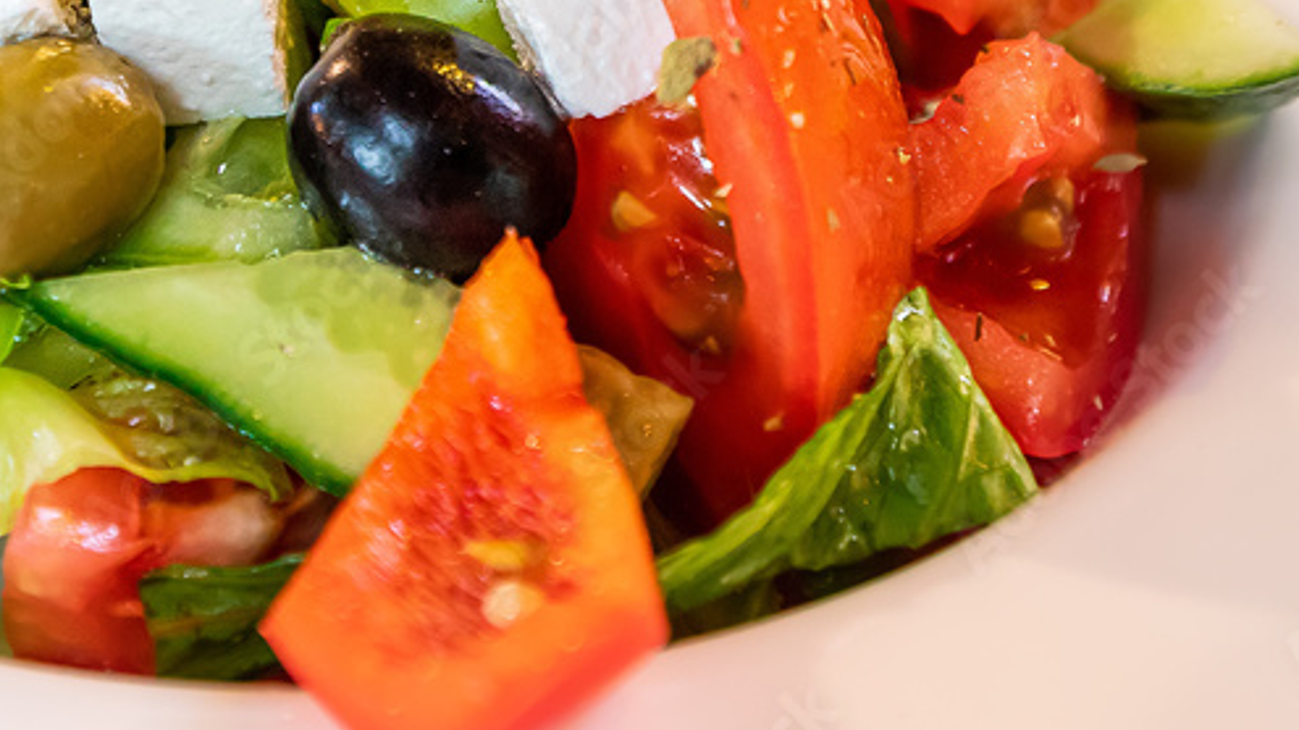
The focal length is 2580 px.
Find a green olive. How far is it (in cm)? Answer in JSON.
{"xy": [6, 169], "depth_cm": 19.3}
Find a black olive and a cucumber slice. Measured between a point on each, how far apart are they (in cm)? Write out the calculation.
Black olive: pixel (429, 145), depth: about 18.8 cm
Cucumber slice: pixel (274, 342), depth: about 19.0 cm
Offset in the image plane: about 1.8 cm
Depth offset = 19.0 - 18.8 = 0.2 cm
Straight-line distance = sqrt(offset in the image plane^2 + depth offset^2) = sqrt(1.8^2 + 0.2^2) = 1.8 cm
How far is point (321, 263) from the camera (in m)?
0.194
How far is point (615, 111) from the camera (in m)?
0.204
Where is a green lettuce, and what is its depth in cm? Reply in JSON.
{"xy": [867, 476], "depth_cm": 19.1}
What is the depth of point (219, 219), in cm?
20.4
